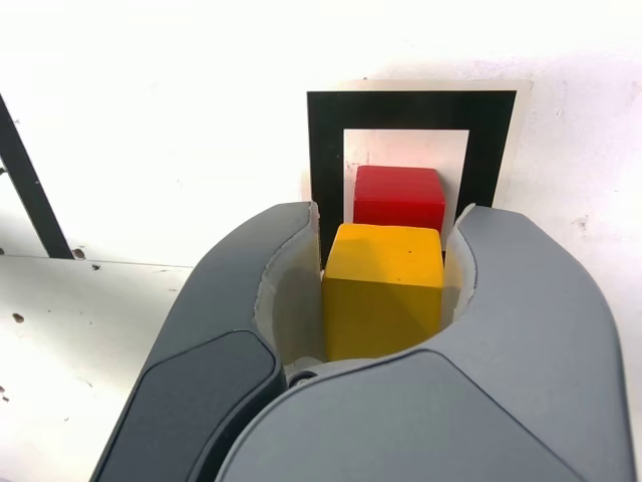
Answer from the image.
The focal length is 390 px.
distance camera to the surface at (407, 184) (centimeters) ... 18.5
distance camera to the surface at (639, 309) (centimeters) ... 22.7
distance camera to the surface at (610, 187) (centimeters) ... 19.3
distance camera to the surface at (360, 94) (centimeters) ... 18.7
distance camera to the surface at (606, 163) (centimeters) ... 18.8
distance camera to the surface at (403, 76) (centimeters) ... 18.0
